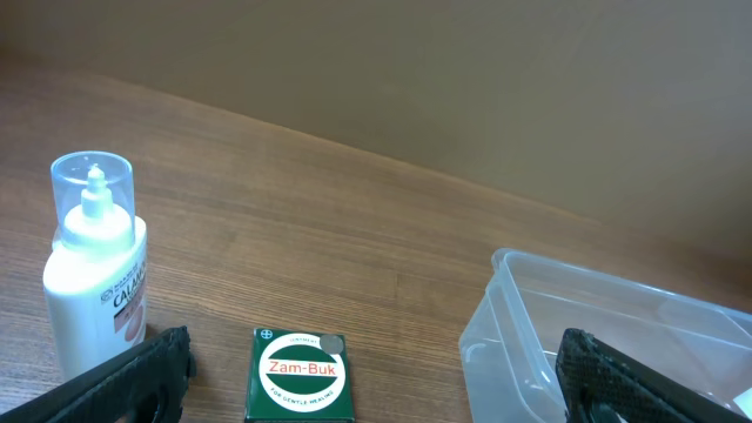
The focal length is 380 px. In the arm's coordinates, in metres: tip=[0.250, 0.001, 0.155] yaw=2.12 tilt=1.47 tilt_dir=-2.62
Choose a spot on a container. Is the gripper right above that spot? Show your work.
Container: pixel (679, 334)
Going straight down, the gripper lands: below the image
Offset right in the image: about 0.325 m
Offset up in the image: about 0.171 m
Image right, in the arm's axes = (cos(yaw), sin(yaw)) = (cos(2.12), sin(2.12)) = (-0.522, 0.853)
Image up, in the arm's axes = (-sin(yaw), cos(yaw)) = (-0.853, -0.522)
Move = offset right * image right + offset up * image up = 0.325 * (-0.522, 0.853) + 0.171 * (-0.853, -0.522) = (-0.316, 0.188) m
New position = tip + move = (0.250, 0.001) + (-0.316, 0.188) = (-0.066, 0.189) m
Length of the move = sqrt((-0.316)^2 + 0.188^2) = 0.368 m
Lined up (within 0.02 m)? 0.368 >= 0.02, so no
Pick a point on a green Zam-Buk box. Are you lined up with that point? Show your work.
Green Zam-Buk box: pixel (299, 377)
Going straight down, the gripper lands: below the image
Offset right in the image: about -0.005 m
Offset up in the image: about 0.083 m
Image right, in the arm's axes = (cos(yaw), sin(yaw)) = (cos(2.12), sin(2.12)) = (-0.522, 0.853)
Image up, in the arm's axes = (-sin(yaw), cos(yaw)) = (-0.853, -0.522)
Move = offset right * image right + offset up * image up = -0.005 * (-0.522, 0.853) + 0.083 * (-0.853, -0.522) = (-0.068, -0.048) m
New position = tip + move = (0.250, 0.001) + (-0.068, -0.048) = (0.182, -0.047) m
Length of the move = sqrt((-0.068)^2 + (-0.048)^2) = 0.083 m
Lined up (within 0.02 m)? 0.083 >= 0.02, so no
